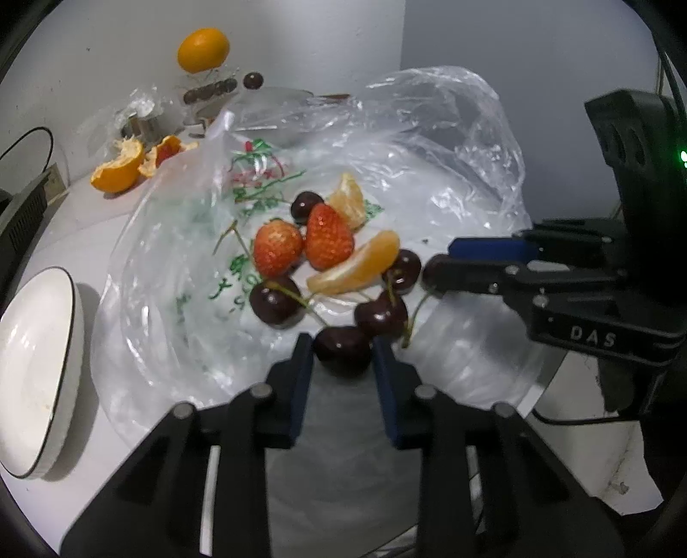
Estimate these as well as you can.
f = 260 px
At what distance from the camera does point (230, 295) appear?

16.0 cm

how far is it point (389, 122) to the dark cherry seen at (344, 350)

21.2 cm

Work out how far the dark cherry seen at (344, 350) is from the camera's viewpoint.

11.3 cm

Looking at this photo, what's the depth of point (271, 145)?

19.5 cm

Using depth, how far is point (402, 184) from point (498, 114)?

12.0 cm

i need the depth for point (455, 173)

21.0 cm

